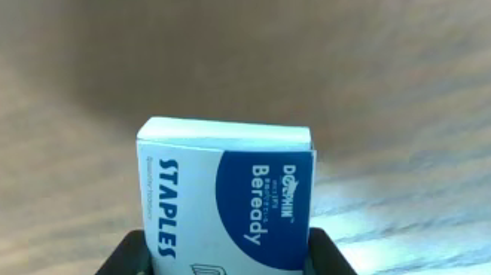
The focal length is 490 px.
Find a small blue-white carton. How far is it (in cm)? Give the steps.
Location: (226, 173)
Endpoints: (146, 234), (307, 234)
Span in the image = 307 - 146 = 161 px
True span ≈ 2.7 cm
Depth = focal length · true span / span in the image = 490 · 2.7 / 161 = 8.2 cm
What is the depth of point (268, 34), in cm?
15.0
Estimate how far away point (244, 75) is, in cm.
15.2
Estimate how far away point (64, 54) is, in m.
0.160
